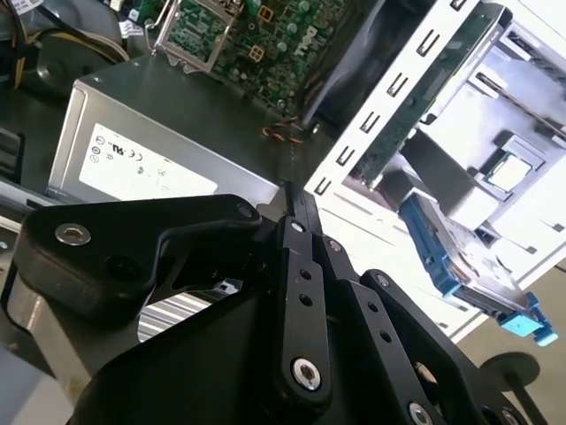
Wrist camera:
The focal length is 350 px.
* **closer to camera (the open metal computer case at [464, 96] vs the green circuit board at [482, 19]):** The green circuit board
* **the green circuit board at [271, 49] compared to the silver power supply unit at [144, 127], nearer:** The silver power supply unit
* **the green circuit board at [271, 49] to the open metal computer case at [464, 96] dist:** 7 inches
